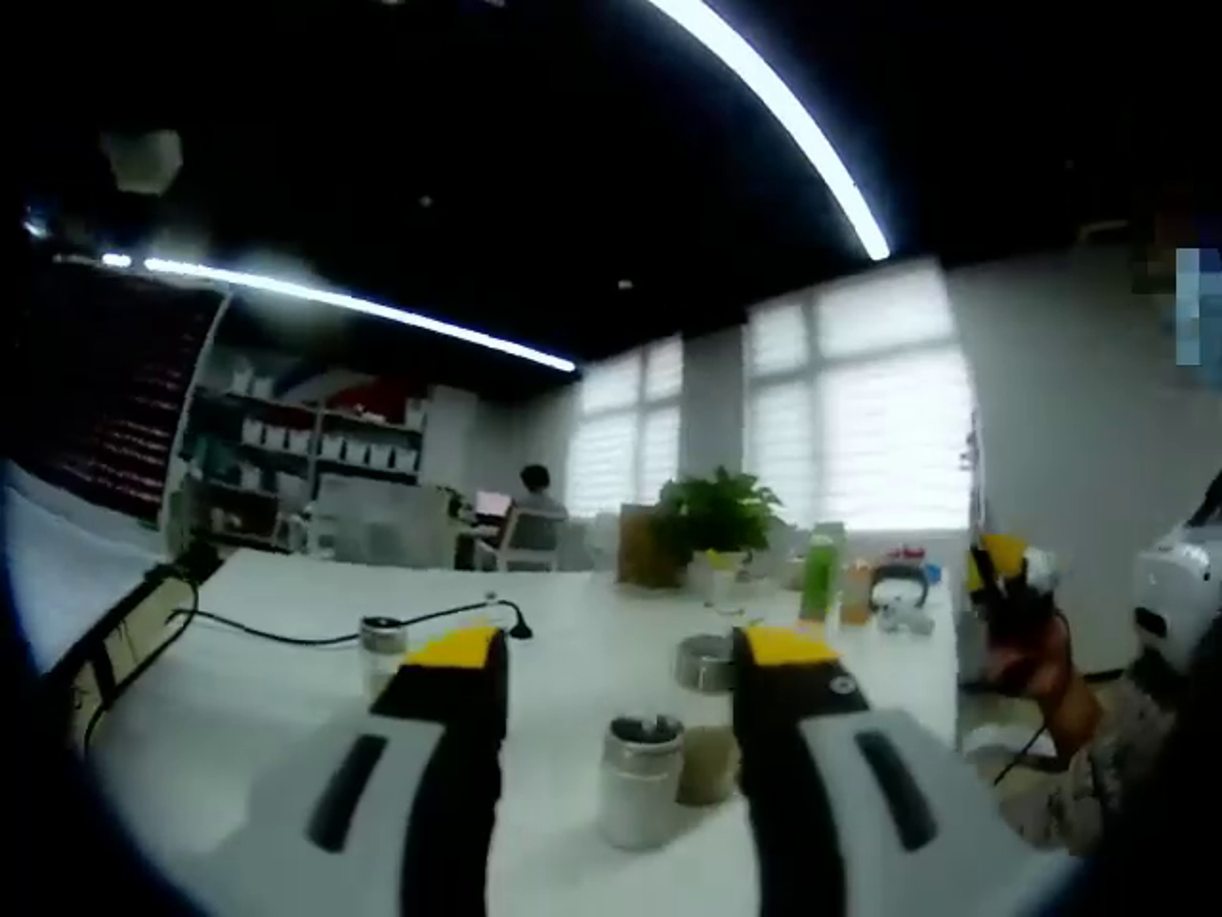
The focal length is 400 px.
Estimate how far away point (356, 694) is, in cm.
27.3
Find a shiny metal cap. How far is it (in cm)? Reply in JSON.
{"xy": [707, 654], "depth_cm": 23.1}
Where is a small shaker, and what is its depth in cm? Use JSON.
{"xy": [384, 639], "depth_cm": 26.6}
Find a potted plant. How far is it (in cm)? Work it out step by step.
Pixel: (711, 520)
Endpoints: (673, 553), (757, 481)
Apparent size = sqrt((757 - 673)^2 + (553 - 481)^2) = 111 px
Real size: about 32.3 cm
Depth = focal length * real size / apparent size = 400 * 32.3 / 111 = 116.4 cm
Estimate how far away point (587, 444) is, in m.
4.528
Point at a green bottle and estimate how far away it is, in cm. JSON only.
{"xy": [821, 554], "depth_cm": 78.1}
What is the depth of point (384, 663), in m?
0.261
